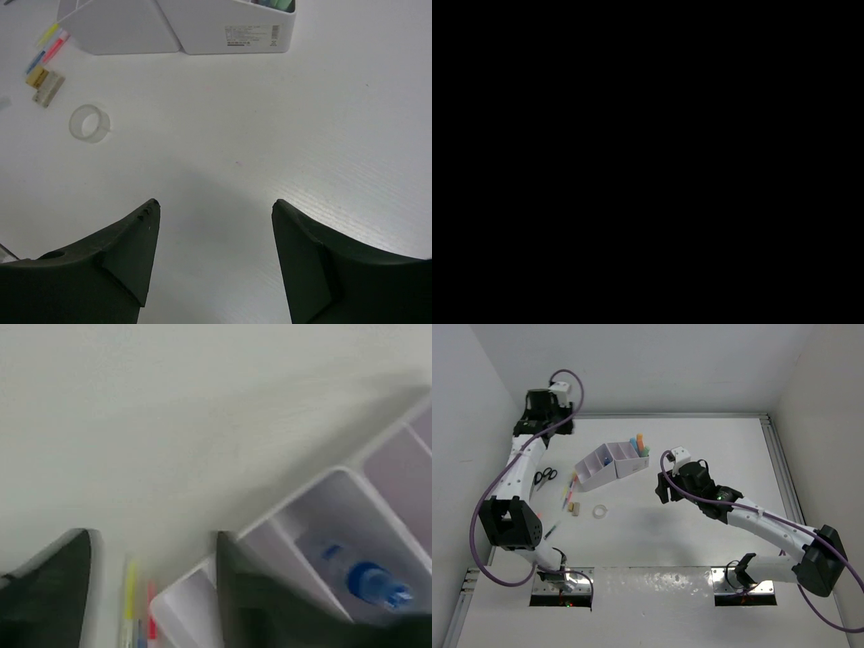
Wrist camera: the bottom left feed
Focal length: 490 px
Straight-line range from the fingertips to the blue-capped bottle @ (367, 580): 17.8 cm.
